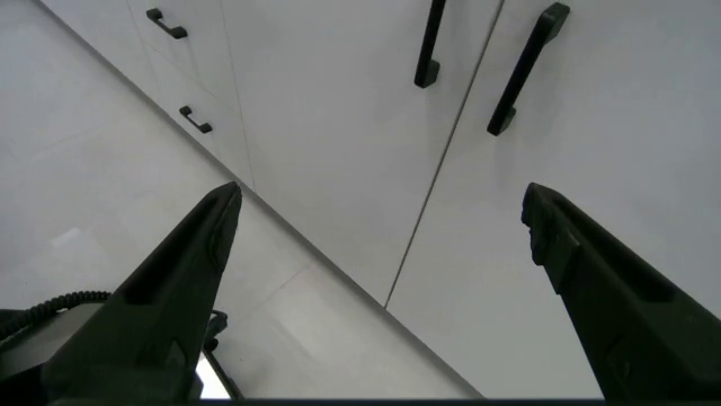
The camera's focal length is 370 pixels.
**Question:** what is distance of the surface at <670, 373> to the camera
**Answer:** That's 6.3 centimeters.

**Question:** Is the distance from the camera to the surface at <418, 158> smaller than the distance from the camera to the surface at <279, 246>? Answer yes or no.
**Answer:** yes

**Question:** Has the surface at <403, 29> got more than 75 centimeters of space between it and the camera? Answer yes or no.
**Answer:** no

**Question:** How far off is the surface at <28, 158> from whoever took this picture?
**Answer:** Maybe 96.9 centimeters.

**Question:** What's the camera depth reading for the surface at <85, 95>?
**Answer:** Maybe 111.3 centimeters.

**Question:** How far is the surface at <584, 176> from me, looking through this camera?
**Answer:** Looks like 28.0 centimeters.

